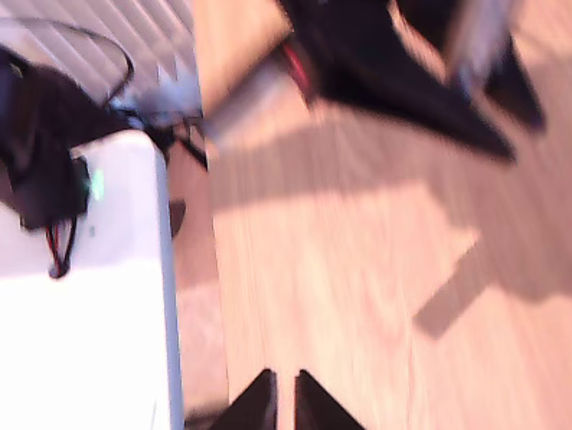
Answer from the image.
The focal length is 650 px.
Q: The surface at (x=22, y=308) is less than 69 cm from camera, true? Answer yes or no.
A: yes
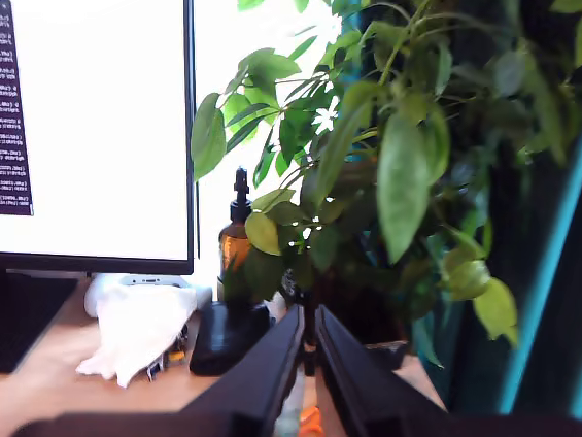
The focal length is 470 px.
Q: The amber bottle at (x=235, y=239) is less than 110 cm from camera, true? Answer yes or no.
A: yes
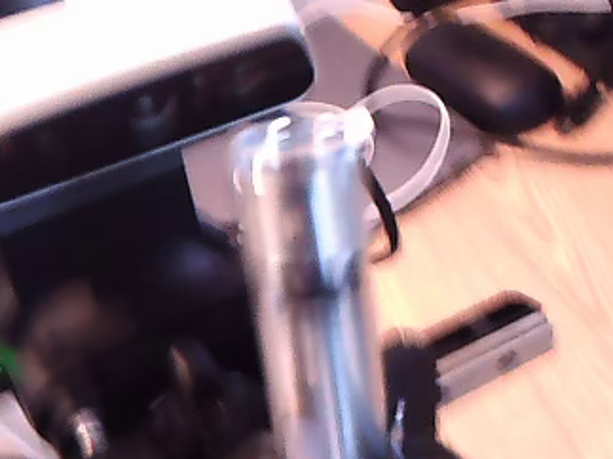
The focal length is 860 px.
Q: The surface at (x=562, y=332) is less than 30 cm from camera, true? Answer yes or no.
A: no
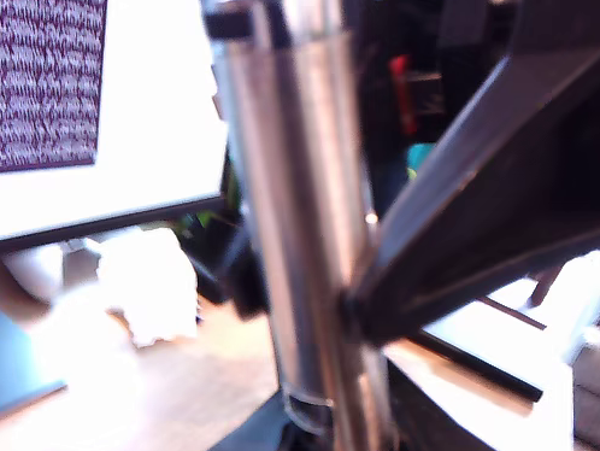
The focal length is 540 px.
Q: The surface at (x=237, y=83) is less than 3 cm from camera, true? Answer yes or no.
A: no
